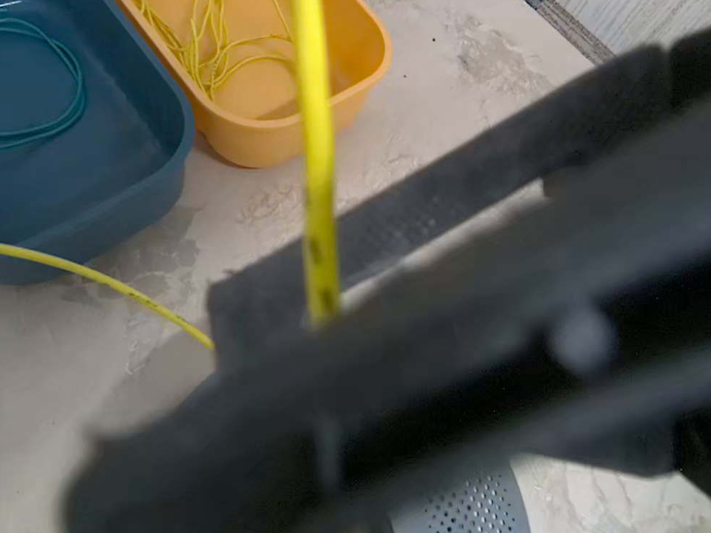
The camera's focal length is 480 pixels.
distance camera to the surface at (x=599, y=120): 7.5 centimetres
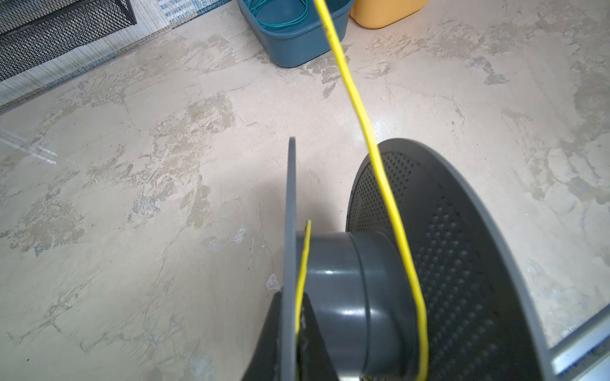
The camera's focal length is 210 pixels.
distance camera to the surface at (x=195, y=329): 24.4 centimetres
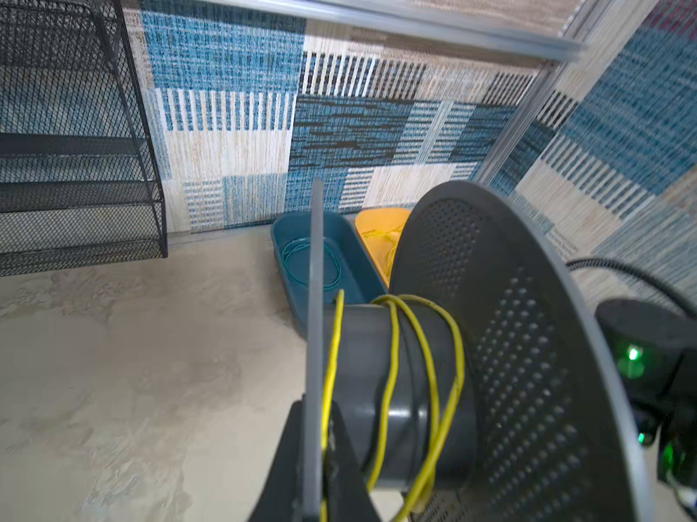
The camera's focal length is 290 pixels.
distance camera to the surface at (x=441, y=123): 67.3 centimetres
